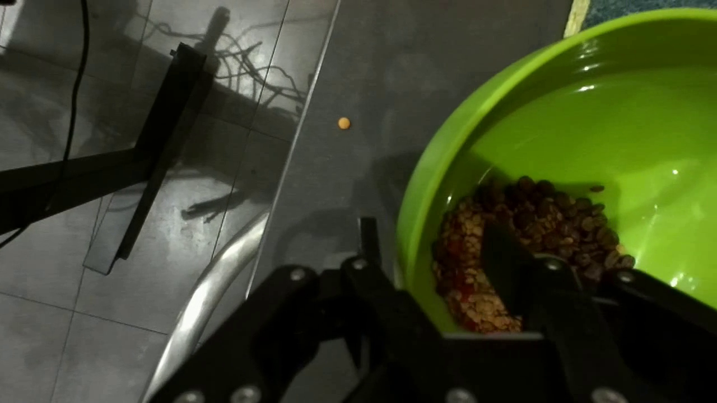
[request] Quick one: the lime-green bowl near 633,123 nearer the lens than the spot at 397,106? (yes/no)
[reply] yes
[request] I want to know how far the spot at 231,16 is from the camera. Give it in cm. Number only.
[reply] 98.6
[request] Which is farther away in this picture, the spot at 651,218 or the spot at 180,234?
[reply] spot at 180,234
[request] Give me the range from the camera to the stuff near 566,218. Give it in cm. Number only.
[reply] 19.8
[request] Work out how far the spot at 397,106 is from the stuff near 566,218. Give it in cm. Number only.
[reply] 10.1
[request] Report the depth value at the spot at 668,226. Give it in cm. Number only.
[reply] 20.0
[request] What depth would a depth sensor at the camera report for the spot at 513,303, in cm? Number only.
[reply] 14.0
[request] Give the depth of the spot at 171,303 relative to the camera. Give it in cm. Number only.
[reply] 109.4
